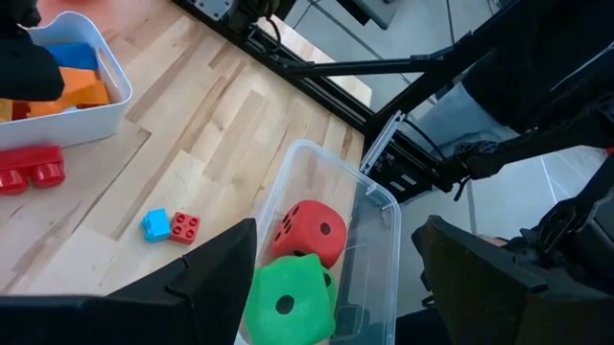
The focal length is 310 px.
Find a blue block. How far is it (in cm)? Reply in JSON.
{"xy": [154, 223], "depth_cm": 36.5}
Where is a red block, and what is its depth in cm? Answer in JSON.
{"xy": [312, 231], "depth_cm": 42.8}
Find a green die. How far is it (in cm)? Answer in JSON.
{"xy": [289, 311], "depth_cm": 28.7}
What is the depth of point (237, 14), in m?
0.586
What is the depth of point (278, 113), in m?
0.605
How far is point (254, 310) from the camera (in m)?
0.284
